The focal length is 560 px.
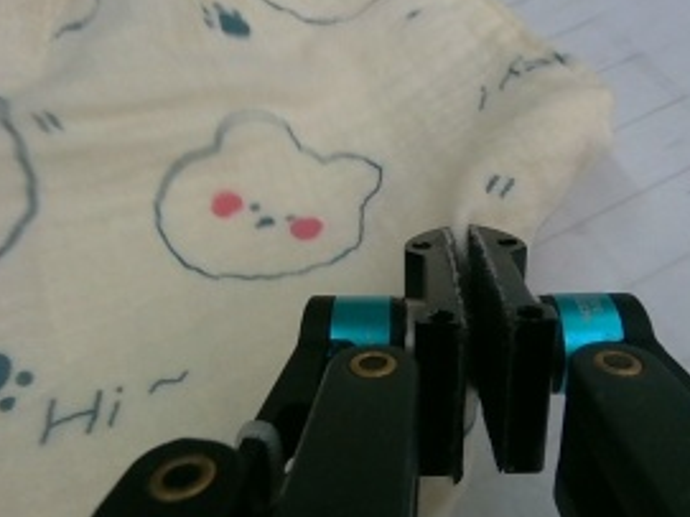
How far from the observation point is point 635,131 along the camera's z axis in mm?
139

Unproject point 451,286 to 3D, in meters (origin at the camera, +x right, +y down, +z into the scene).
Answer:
(0.017, 0.004, 0.085)

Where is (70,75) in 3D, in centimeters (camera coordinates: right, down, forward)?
(-8.4, -5.7, 17.9)

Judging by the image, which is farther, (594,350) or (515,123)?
(515,123)

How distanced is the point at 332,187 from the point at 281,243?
0.069 ft

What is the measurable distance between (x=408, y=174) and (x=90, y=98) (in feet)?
0.334

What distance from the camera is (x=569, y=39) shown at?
0.524ft

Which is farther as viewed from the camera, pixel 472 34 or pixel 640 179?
pixel 472 34

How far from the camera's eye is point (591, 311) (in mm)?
78

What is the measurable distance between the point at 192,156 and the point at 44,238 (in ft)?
0.136

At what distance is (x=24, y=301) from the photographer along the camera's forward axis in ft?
0.439

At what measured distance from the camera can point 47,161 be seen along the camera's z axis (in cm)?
16.5

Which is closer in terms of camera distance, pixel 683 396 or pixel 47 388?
pixel 683 396

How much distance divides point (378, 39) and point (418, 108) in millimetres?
31

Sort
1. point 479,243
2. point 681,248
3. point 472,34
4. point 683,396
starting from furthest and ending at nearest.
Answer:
point 472,34 → point 681,248 → point 479,243 → point 683,396

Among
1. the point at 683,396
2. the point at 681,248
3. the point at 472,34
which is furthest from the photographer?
the point at 472,34

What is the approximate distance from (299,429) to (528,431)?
0.032m

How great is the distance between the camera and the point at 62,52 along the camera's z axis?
185 millimetres

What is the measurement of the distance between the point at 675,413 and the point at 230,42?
0.522 ft

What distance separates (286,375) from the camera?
0.258 feet

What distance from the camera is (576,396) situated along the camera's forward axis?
6.7cm

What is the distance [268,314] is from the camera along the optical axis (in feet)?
0.391

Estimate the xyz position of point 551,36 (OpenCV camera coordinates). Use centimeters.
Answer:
(6.3, -6.7, 16.2)
